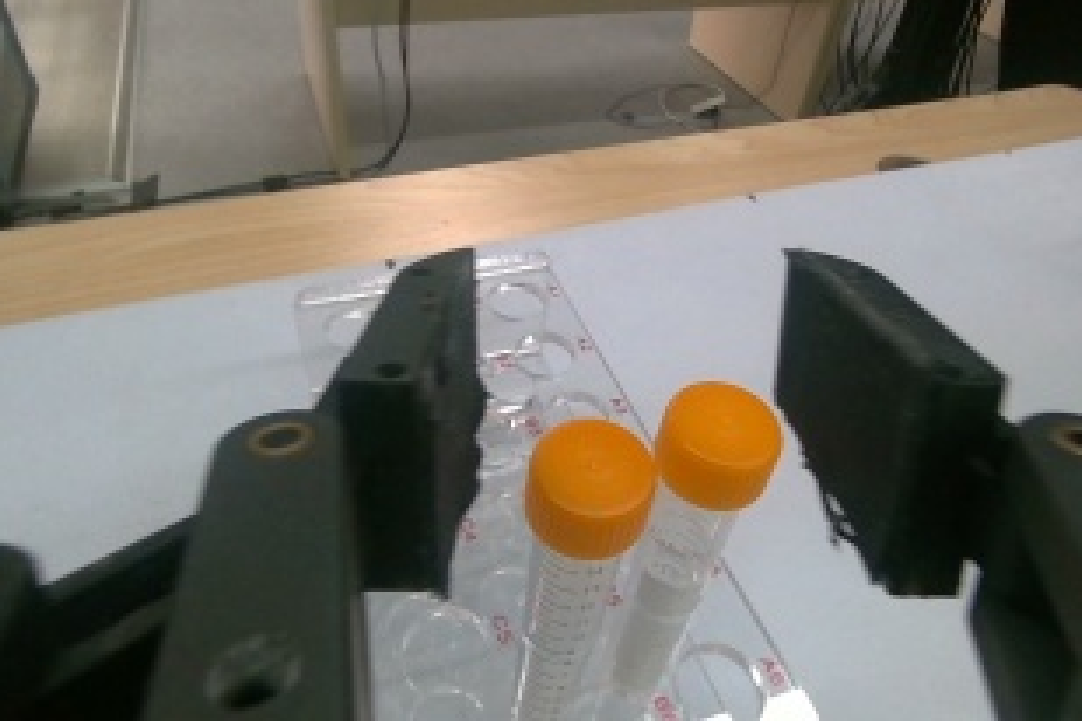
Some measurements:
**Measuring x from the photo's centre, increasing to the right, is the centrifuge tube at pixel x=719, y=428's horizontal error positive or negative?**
positive

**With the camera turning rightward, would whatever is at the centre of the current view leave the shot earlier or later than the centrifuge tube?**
earlier

